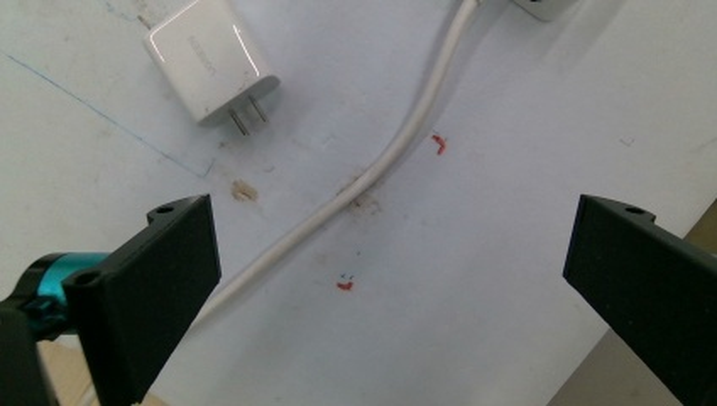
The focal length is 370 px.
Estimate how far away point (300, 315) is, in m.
0.21
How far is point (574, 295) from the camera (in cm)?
20.8
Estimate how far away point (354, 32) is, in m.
0.20
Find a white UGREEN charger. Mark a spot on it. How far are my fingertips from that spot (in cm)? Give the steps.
Where the fingertips would meet: at (391, 224), depth ≈ 11.2 cm
White UGREEN charger: at (200, 46), depth ≈ 17.2 cm
Ahead = object depth - fingertip depth = 17.2 - 11.2 = 6.0 cm
Right of the fingertips ≈ -8.5 cm
Down from the fingertips ≈ -8.0 cm
Distance = √(ahead² + right² + down²) = √(6.0² + (-8.5)² + (-8.0)²) = 13.1 cm
